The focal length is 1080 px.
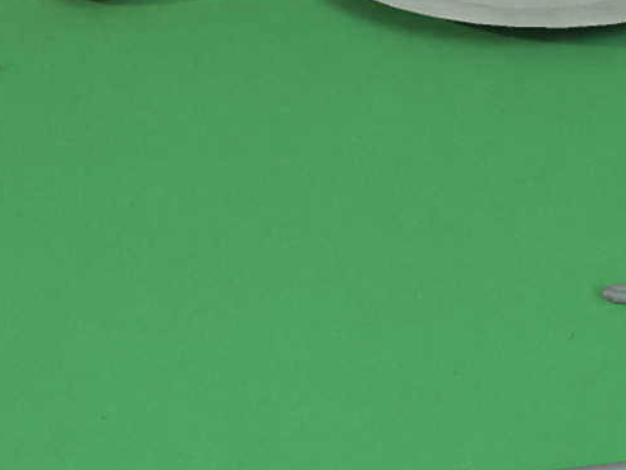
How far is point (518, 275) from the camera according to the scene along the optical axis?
0.412 meters

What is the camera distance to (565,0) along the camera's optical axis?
0.610m

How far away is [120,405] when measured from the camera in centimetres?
36.1

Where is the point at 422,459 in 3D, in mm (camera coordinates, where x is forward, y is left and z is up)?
(337, -34, -70)

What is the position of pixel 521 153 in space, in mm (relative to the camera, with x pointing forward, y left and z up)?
(485, -94, 36)

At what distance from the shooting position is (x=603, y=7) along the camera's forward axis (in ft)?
1.932

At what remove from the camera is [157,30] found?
60.4 centimetres

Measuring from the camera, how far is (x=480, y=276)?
16.24 inches

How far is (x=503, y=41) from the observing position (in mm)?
579

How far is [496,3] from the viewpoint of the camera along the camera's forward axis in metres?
0.610

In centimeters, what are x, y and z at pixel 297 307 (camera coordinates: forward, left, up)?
(40.1, 0.6, -2.7)

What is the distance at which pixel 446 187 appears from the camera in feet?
1.523
